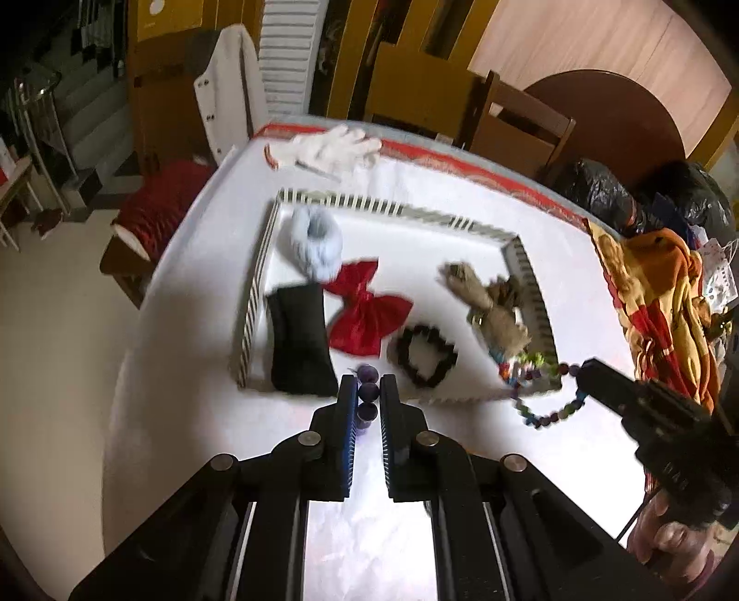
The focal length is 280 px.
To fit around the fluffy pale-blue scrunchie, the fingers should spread 4.7 centimetres.
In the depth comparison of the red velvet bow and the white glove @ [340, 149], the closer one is the red velvet bow.
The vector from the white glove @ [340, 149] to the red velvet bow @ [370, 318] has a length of 30.7 centimetres.
